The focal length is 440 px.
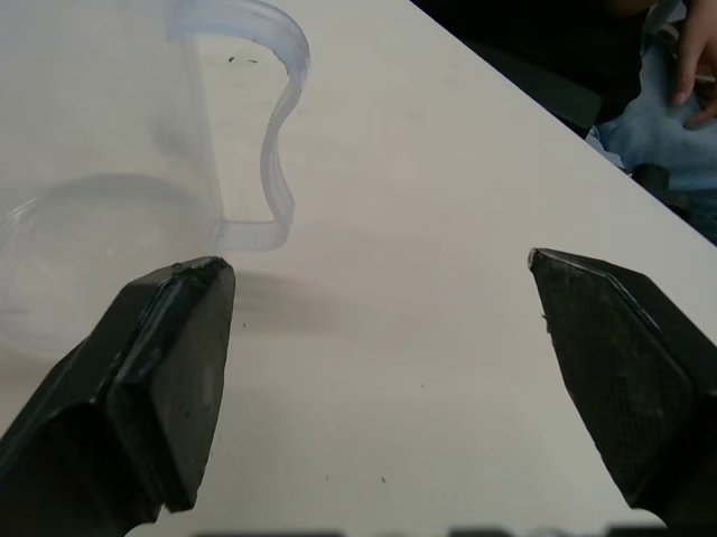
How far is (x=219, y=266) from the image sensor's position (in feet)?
0.295

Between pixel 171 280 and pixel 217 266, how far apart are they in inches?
0.64

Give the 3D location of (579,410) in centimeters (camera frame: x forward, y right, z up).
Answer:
(8.2, 4.2, -2.8)

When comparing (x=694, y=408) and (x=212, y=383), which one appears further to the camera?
(x=212, y=383)

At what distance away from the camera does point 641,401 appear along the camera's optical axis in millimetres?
64

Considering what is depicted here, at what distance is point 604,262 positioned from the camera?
0.262ft

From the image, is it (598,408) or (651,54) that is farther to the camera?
(651,54)

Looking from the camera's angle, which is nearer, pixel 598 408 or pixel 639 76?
pixel 598 408

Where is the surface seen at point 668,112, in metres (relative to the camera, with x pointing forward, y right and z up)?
(0.824, 0.591, 0.290)

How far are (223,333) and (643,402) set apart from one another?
0.243 ft

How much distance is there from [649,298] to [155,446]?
77 millimetres

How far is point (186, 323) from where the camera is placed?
68mm

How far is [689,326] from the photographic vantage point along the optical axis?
6.4 centimetres

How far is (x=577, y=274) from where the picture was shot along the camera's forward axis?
8.1 centimetres

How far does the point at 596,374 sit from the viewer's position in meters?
0.074

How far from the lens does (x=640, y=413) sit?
65mm

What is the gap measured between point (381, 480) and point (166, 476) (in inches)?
2.71
